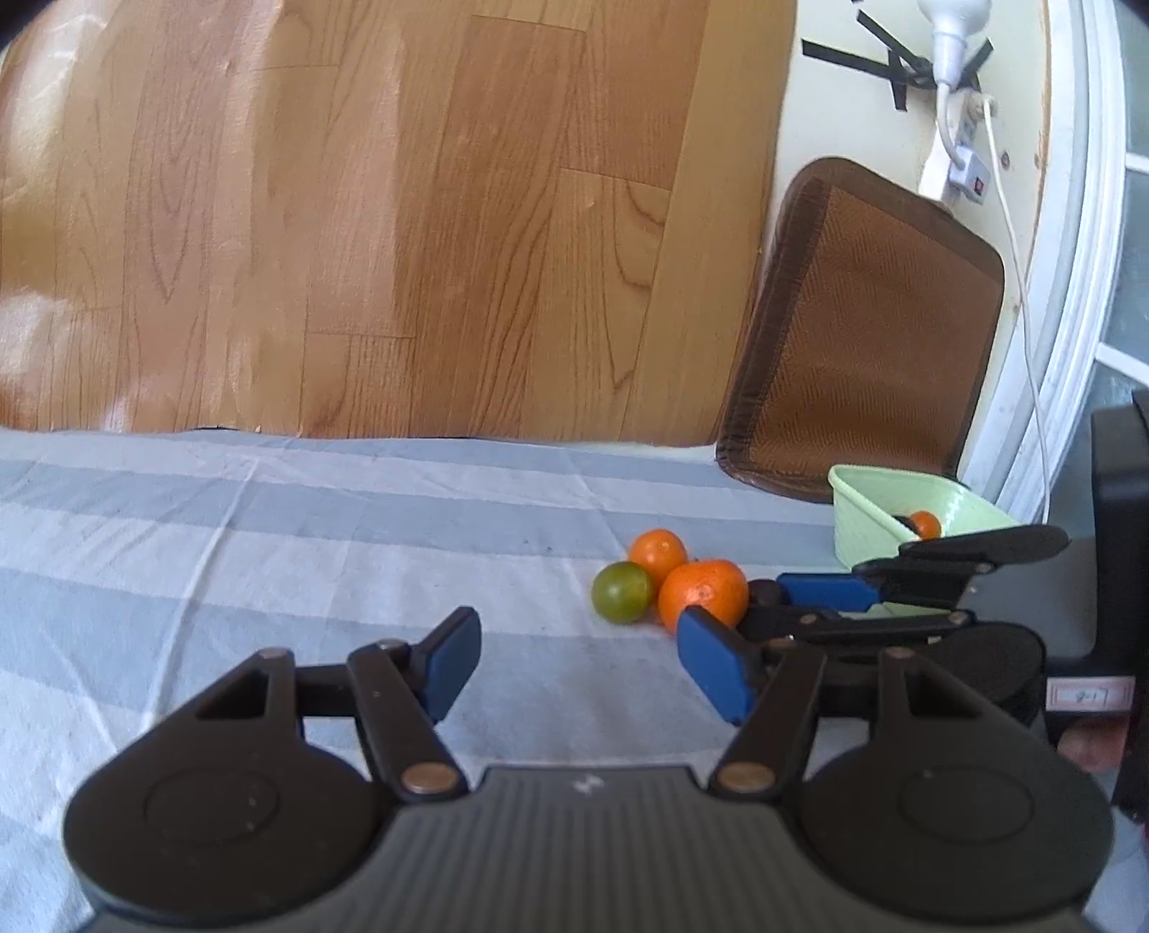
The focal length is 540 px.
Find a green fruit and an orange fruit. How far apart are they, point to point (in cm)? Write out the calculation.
Green fruit: pixel (624, 588), depth ≈ 22.3 cm
Orange fruit: pixel (712, 584), depth ≈ 21.6 cm
Offset across the image ≈ 3.6 cm
Depth offset = 22.3 − 21.6 = 0.7 cm
Total distance = √(offset across the image² + depth offset²) = √(3.6² + 0.7²) = 3.7 cm
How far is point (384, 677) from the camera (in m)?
0.085
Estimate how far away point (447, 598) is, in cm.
22.5
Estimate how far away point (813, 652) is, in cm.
9.7
